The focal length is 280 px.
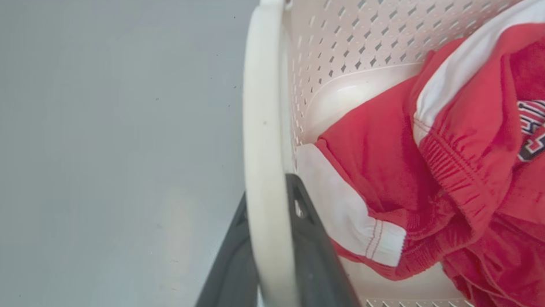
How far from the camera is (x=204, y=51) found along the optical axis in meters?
0.43

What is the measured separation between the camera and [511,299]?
0.599 feet

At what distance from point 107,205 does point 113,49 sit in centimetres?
23.0

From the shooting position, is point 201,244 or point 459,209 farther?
point 201,244

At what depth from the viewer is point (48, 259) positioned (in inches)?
14.40

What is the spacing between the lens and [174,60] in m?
0.42

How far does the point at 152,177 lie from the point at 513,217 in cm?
39.0

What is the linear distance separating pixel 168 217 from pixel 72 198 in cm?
13.5

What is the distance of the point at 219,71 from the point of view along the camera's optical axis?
0.42 metres

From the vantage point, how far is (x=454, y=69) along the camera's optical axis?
0.18m

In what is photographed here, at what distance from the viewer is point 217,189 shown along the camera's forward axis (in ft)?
1.28

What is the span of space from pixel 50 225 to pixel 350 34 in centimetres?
43.4

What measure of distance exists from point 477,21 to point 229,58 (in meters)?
0.32

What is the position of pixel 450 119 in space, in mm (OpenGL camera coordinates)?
(112, 22, -174)

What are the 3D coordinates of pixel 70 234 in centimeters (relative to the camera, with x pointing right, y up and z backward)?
(-26.9, -10.8, -37.4)

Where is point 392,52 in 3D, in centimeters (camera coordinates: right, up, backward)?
(9.4, 7.9, -22.1)

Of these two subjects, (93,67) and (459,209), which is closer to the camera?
(459,209)

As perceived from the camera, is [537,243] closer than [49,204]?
Yes

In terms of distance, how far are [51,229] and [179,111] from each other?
23.3 cm

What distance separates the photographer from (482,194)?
6.53 inches

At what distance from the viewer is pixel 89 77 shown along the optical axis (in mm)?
418
